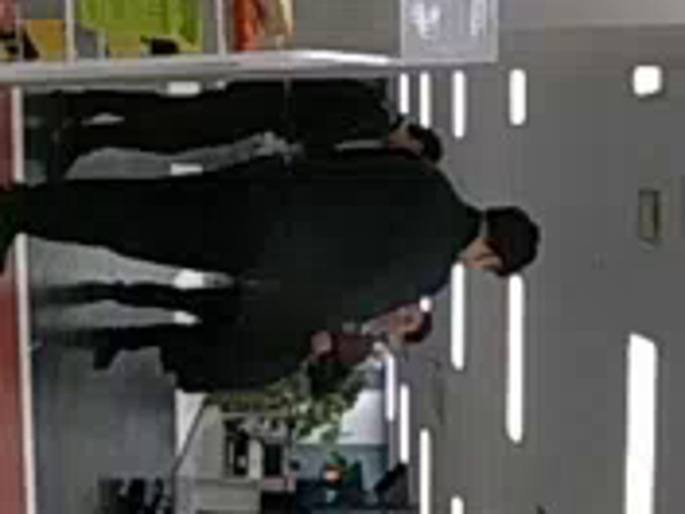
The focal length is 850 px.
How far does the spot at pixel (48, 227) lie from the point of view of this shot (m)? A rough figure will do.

Looks like 2.62 m.

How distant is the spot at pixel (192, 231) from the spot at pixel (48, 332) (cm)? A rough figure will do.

Roughly 124 cm in a straight line.

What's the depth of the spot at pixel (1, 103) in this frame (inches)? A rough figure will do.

It's 113 in away.

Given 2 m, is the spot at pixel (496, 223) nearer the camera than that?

no

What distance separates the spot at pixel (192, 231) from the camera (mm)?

That's 2513 mm.

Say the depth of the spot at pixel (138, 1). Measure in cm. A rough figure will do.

About 148 cm.

